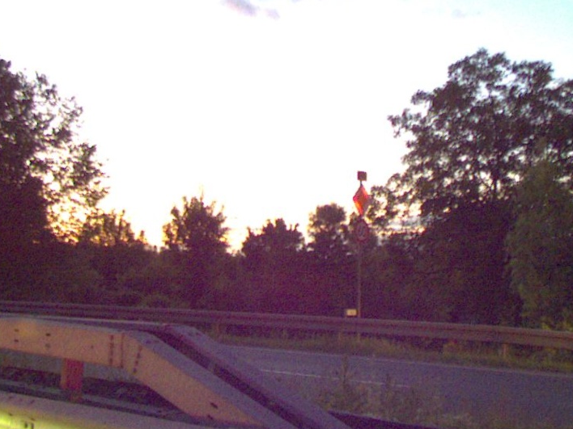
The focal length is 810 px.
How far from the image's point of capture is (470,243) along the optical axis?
33.7 meters

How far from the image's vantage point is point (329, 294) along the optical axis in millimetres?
35570

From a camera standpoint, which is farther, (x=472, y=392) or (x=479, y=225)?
(x=479, y=225)

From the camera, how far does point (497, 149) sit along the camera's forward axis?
111 feet

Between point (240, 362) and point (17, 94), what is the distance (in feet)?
79.9

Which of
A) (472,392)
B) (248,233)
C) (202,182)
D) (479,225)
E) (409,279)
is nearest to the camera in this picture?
(472,392)

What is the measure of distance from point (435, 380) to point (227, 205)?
2949 cm

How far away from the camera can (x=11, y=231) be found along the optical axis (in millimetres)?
32869

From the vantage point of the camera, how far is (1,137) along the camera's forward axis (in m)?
33.7

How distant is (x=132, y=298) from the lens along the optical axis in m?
57.3

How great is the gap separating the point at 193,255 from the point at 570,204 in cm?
2524

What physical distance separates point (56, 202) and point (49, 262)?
19.7 ft

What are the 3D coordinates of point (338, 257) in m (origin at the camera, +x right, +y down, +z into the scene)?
(2.36, 1.92, 36.90)

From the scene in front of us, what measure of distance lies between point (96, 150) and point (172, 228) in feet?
18.7

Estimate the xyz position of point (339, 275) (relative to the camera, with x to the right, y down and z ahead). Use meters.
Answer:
(2.41, 2.71, 36.88)

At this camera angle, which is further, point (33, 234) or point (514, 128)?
point (514, 128)

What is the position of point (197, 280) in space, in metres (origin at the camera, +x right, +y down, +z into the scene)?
(-4.61, 3.37, 41.78)

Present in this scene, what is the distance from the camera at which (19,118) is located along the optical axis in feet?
127

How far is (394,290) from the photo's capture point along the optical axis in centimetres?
3765

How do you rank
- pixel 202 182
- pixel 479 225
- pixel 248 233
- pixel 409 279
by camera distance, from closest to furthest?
pixel 479 225 < pixel 409 279 < pixel 202 182 < pixel 248 233

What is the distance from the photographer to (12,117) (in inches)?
1379

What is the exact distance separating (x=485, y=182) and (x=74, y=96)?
18.4 metres
